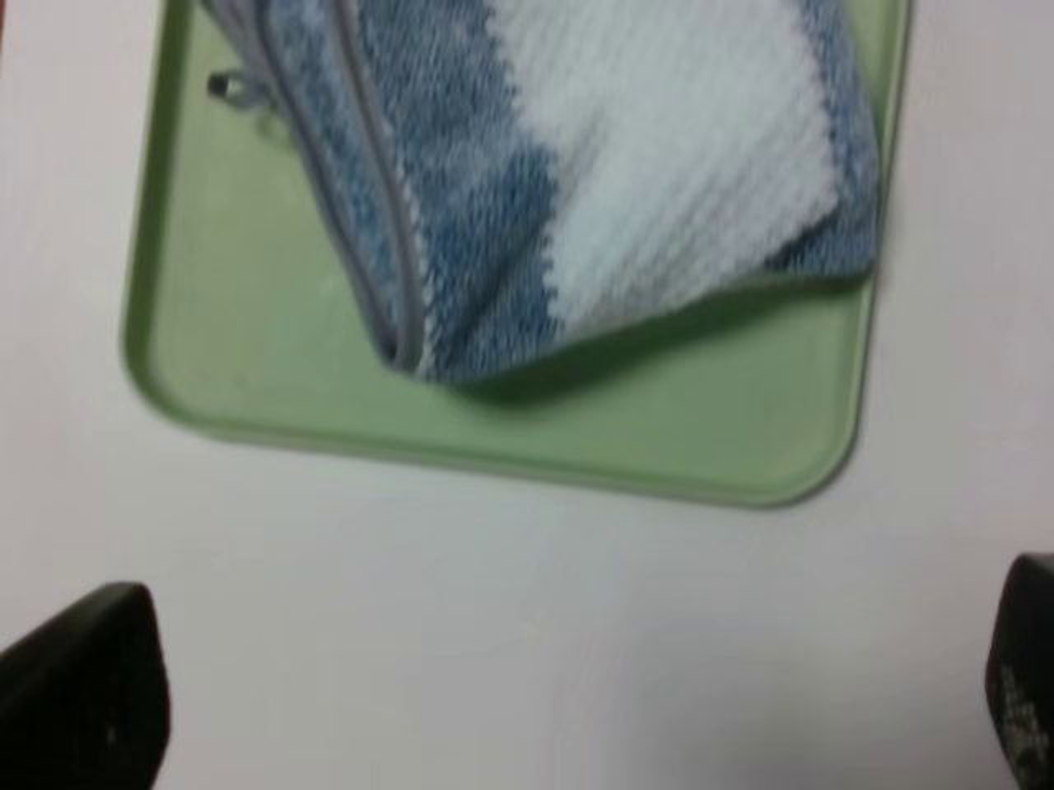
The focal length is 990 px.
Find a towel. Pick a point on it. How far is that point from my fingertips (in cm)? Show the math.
Where the fingertips would meet: at (563, 644), depth ≈ 12.4 cm
Towel: at (544, 173), depth ≈ 30.2 cm
Forward = object depth - fingertip depth = 30.2 - 12.4 = 17.8 cm
Right of the fingertips ≈ -0.1 cm
Down from the fingertips ≈ -9.9 cm
Straight-line distance = √(forward² + right² + down²) = √(17.8² + (-0.1)² + (-9.9)²) = 20.4 cm
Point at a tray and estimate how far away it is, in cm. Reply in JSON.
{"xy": [727, 402], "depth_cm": 36.8}
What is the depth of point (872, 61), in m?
0.366
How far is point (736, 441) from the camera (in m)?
0.367
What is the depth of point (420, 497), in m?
0.378
